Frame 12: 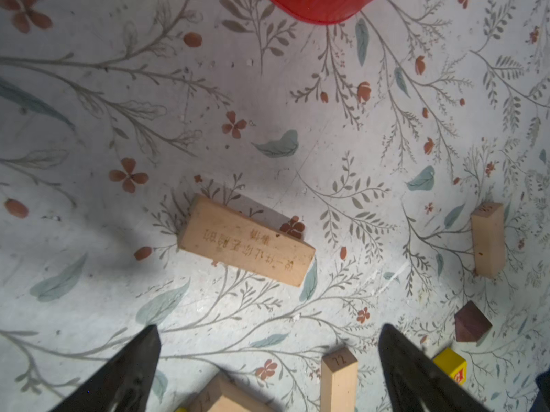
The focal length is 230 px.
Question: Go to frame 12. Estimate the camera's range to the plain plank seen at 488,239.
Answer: about 229 millimeters

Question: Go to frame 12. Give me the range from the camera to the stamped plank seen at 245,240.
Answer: about 121 millimeters

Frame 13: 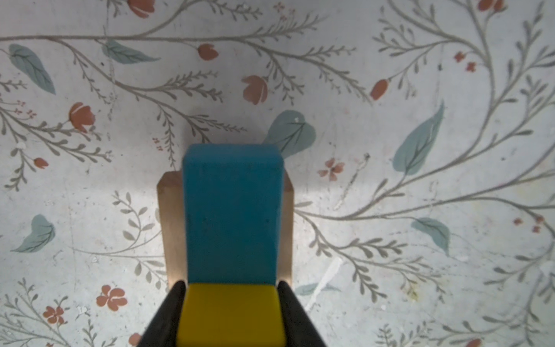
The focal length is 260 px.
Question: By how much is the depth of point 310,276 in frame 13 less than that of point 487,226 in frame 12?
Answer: 76 millimeters

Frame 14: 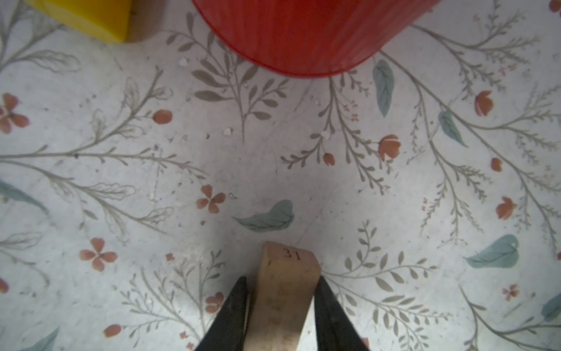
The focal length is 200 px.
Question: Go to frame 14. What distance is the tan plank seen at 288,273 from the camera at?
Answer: about 84 millimeters

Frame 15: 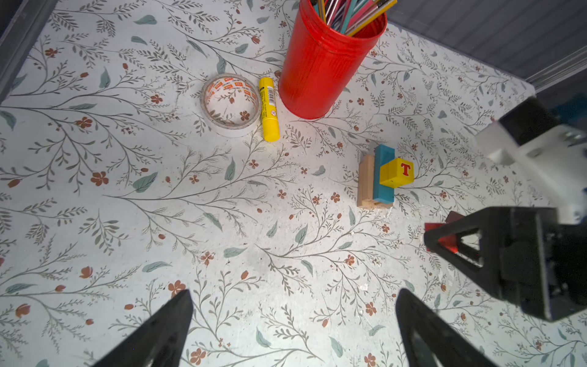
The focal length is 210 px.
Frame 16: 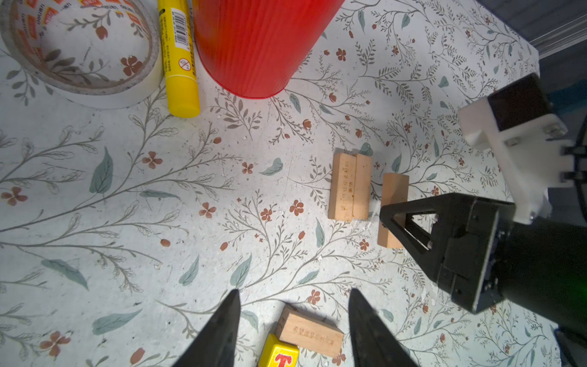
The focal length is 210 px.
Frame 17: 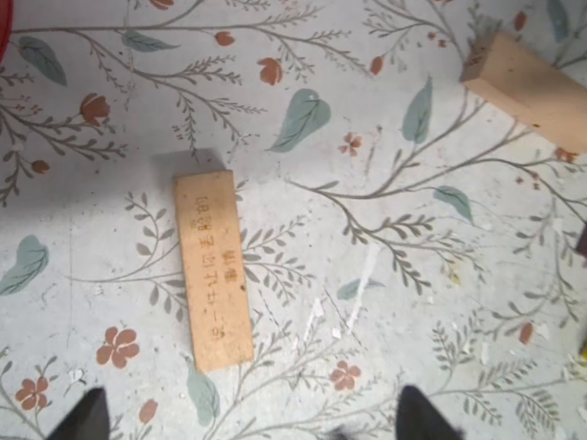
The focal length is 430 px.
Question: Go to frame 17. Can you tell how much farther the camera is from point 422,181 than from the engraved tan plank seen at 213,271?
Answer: about 42 millimeters

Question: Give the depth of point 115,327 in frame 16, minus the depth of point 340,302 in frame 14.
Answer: 59 millimeters

